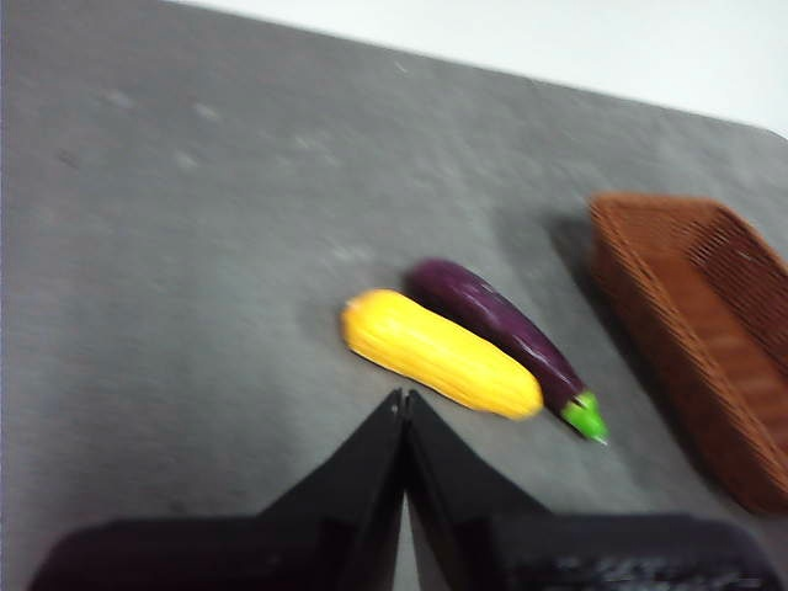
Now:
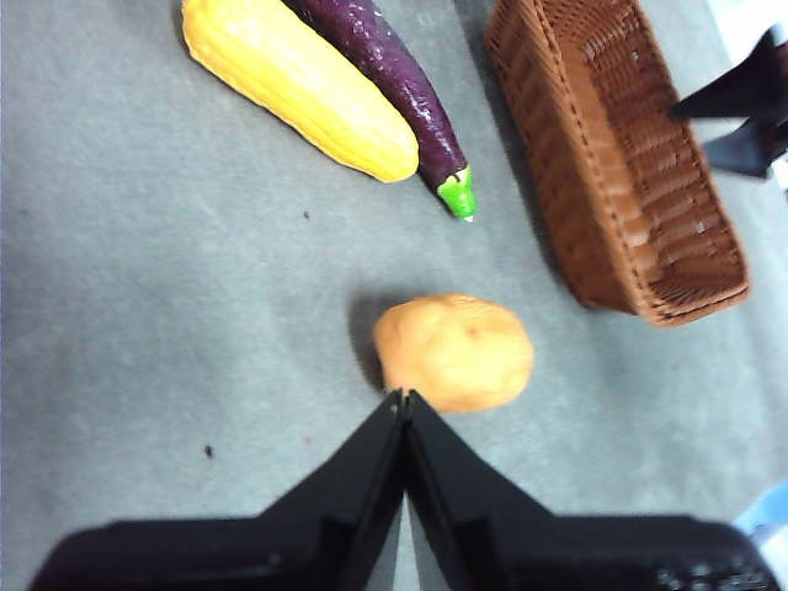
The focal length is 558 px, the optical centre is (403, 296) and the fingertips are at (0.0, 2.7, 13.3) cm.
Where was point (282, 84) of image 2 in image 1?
[418, 358]
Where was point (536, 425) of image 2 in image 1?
out of view
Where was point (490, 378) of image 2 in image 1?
out of view
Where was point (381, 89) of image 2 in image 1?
[498, 343]
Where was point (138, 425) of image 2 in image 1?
out of view
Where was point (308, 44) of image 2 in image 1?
[435, 327]
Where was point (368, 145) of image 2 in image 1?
[491, 391]
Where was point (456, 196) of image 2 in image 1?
[582, 420]
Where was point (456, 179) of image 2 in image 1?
[579, 406]
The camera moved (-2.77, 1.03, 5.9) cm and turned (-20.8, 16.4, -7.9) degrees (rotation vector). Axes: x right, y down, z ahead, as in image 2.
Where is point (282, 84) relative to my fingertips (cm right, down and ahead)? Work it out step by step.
In image 1: (418, 358)
Lens distortion: small
Corrected for the turn = (418, 358) rotated by (20.8, -16.4, 7.9) degrees = (257, 140)
Disparity in y = 140 - 84 = 56 px
Pixels from centre = 140 - 296 = -156 px
Depth = (focal length * move down - pixels from centre * move ahead) / disparity = (558 * 1.03 - (-156) * 5.9) / 56 = (574.74 - (-920.4)) / 56 = 1495.14 / 56 = 26.7 cm
Right of the camera = (x - centre x) * depth / focal length = (282 - 403) * 26.7 / 558 = -5.8 cm
Down from the camera = (y - centre y) * depth / focal length = (84 - 296) * 26.7 / 558 = -10.1 cm
From the fingertips = (right, down, depth) - fingertips = (-5.8, -10.1, 26.7) - (0.0, 2.7, 13.3) = (-5.8, -12.8, 13.4) cm
Between the fingers? no
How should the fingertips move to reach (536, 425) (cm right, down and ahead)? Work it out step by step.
In image 1: out of view, so can't triangulate
Depth by eye: about 33.7 cm
Right of the camera = (x - centre x) * depth / focal length = (536 - 403) * 33.7 / 558 = 8.0 cm
Down from the camera = (y - centre y) * depth / focal length = (425 - 296) * 33.7 / 558 = 7.8 cm
From the fingertips = (right, down, depth) - fingertips = (8.0, 7.8, 33.7) - (0.0, 2.7, 13.3) = (8.0, 5.1, 20.4) cm
Between the fingers? no
